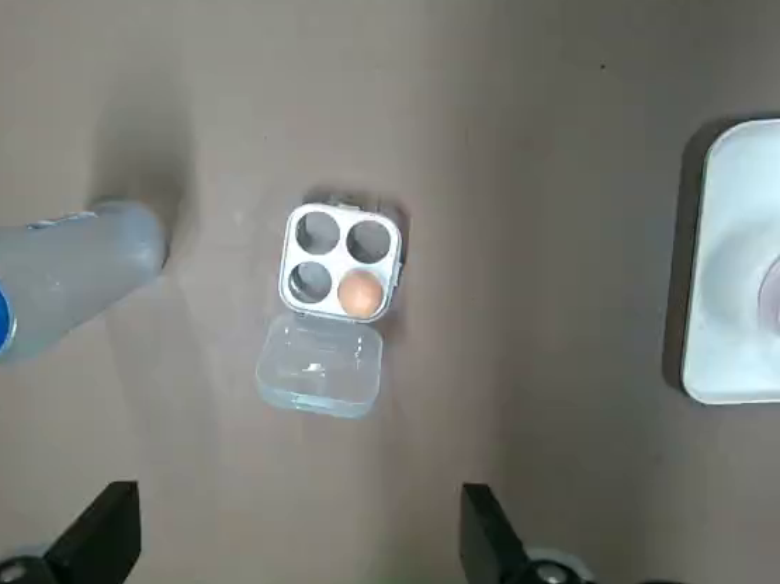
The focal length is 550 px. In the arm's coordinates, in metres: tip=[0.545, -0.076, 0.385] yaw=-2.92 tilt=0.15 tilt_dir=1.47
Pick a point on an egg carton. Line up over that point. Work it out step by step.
Egg carton: at (342, 259)
Going straight down, the gripper lands at: (349, 266)
Error right in the picture ≈ -0.006 m
Error up in the picture ≈ 0.008 m
Picture right, in the arm's axes = (cos(yaw), sin(yaw)) = (cos(-2.92), sin(-2.92)) = (-0.976, -0.220)
Picture up, in the arm's axes = (-sin(yaw), cos(yaw)) = (0.220, -0.976)
Move = error right × picture right + error up × picture up = -0.006 × (-0.976, -0.220) + 0.008 × (0.220, -0.976) = (0.008, -0.006) m
Target = tip + move = (0.545, -0.076) + (0.008, -0.006) = (0.553, -0.082) m
Distance to move = √(0.008² + (-0.006)²) = 0.010 m
Lined up to begin with (within 0.02 m)? 0.010 < 0.02, so yes
